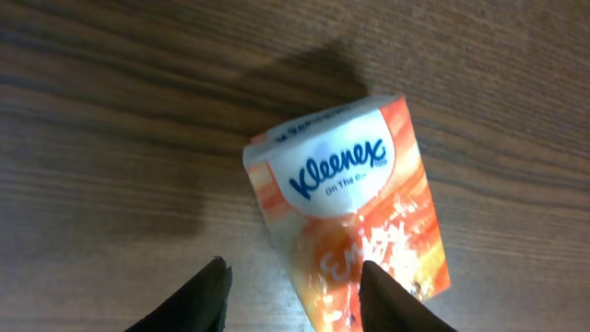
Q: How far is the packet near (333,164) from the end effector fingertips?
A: The gap is 4 centimeters.
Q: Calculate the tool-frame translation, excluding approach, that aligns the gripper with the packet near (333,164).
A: The gripper should go 1 centimeter to the right and 4 centimeters up.
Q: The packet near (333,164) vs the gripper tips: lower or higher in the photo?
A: The packet near (333,164) is higher in the photo.
